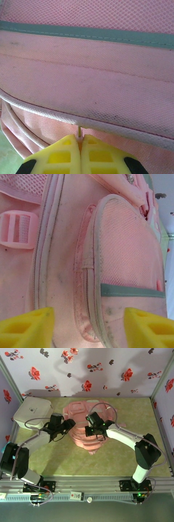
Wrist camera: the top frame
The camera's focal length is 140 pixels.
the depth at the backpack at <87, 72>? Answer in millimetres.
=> Its depth is about 89 mm.
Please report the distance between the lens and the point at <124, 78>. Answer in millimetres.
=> About 84 mm.
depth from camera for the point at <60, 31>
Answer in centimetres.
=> About 9.9 cm from the camera.
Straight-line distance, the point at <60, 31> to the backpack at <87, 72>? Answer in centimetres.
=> Looks like 3.7 cm.
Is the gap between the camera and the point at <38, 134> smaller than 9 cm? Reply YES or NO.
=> NO
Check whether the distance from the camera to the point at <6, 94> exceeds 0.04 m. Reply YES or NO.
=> YES
